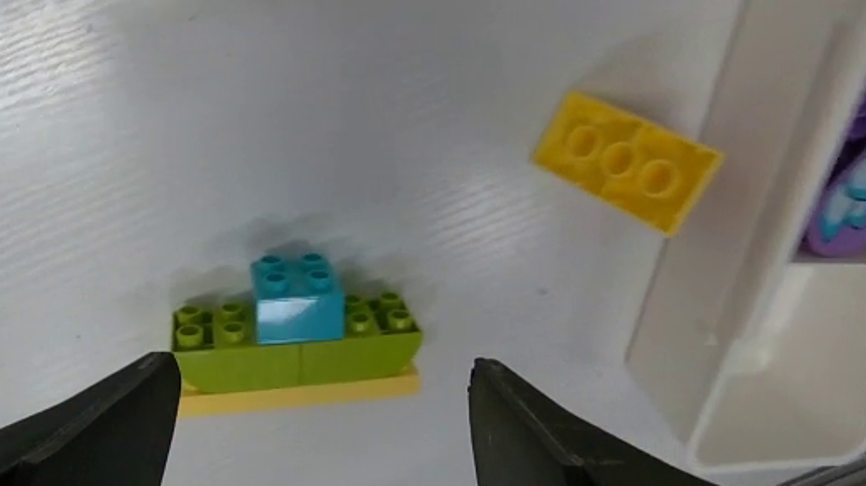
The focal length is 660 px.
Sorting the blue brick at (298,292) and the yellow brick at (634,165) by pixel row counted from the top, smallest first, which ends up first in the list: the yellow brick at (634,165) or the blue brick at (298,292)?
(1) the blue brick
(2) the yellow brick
2

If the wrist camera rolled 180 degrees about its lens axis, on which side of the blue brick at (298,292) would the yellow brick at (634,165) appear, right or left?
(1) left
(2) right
1

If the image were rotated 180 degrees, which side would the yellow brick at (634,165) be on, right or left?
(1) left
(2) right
1

